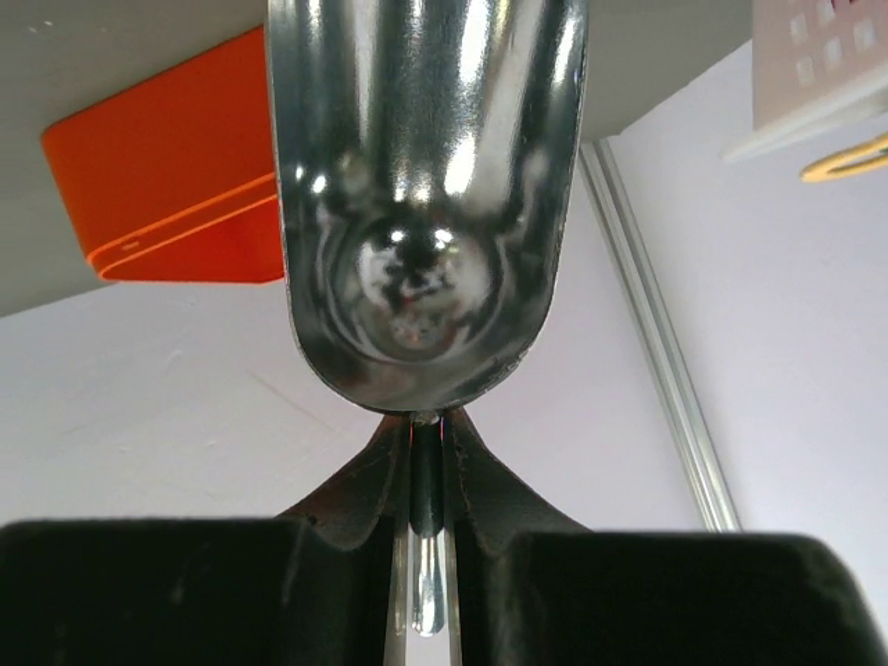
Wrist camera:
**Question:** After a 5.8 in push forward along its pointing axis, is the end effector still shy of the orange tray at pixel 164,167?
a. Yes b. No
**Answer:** b

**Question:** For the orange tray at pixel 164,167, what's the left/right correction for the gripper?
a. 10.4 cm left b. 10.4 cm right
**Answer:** a

